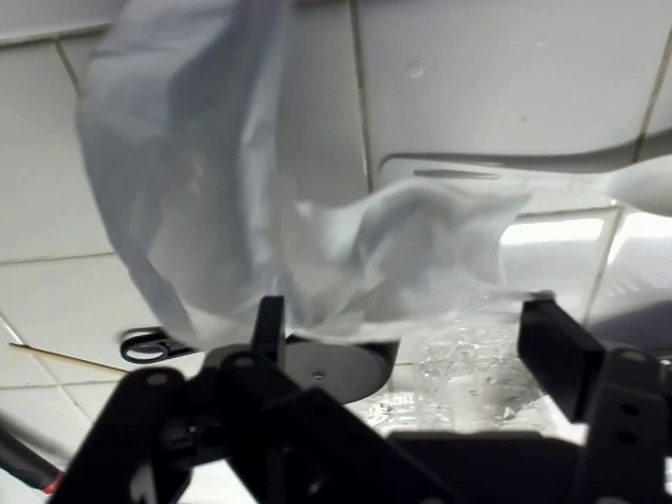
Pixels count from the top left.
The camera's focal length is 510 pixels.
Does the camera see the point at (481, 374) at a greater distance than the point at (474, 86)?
Yes
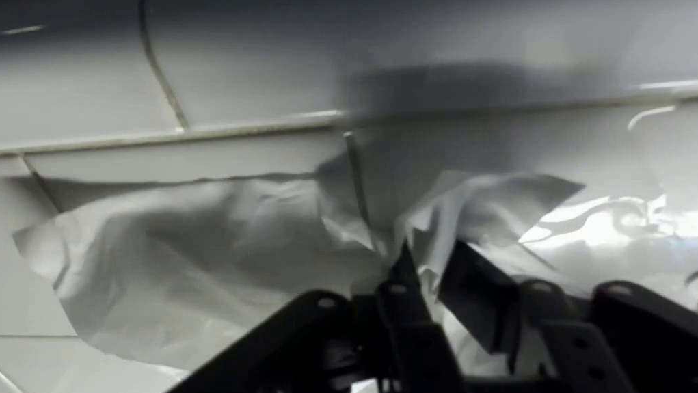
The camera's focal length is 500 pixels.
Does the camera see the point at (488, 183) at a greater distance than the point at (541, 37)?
Yes
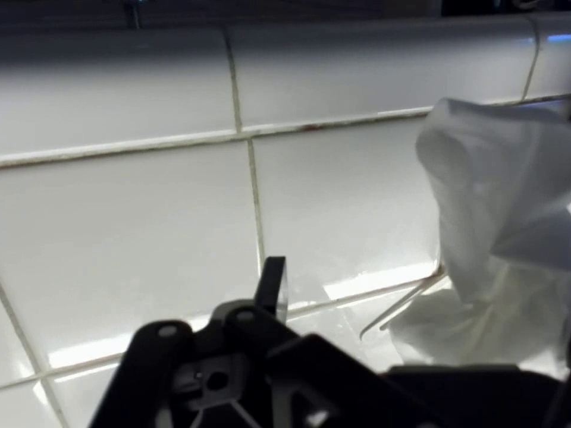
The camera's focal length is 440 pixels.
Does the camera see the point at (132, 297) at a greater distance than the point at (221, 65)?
Yes
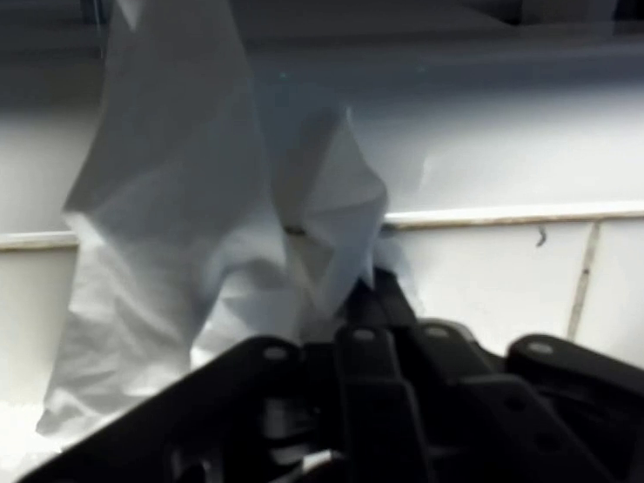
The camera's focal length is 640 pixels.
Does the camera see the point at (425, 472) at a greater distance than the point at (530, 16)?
No
